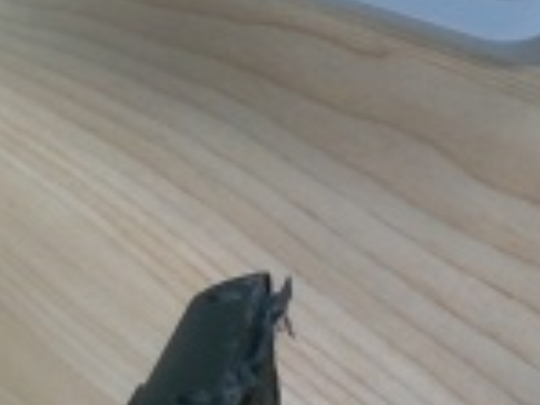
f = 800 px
From where the picture was taken, the spot at <78, 114> is about 27 cm away.
The camera is separated from the spot at <290, 377> by 19 cm.
In camera coordinates, the spot at <118, 173> has a depth of 25 cm.
The distance from the camera to the spot at <78, 311> is 25 cm.
